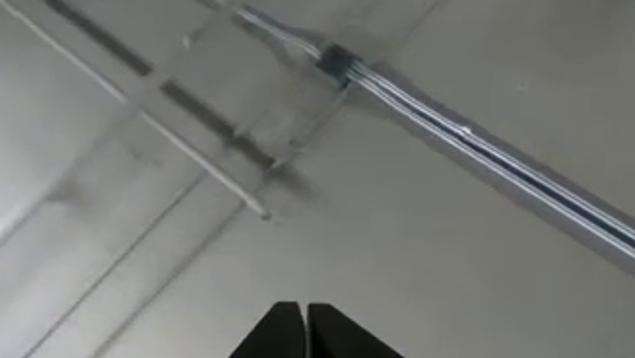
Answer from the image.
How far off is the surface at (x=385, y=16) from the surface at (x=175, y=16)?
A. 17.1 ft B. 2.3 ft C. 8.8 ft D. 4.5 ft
B
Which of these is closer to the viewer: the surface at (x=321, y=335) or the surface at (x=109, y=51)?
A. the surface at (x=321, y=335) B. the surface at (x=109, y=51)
A
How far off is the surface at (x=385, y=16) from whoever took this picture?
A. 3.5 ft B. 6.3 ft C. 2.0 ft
B
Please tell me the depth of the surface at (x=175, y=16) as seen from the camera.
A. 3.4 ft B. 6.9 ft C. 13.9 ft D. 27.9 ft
B
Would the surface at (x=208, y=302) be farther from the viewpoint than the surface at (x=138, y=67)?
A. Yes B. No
B
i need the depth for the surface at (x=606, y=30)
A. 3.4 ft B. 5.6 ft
B
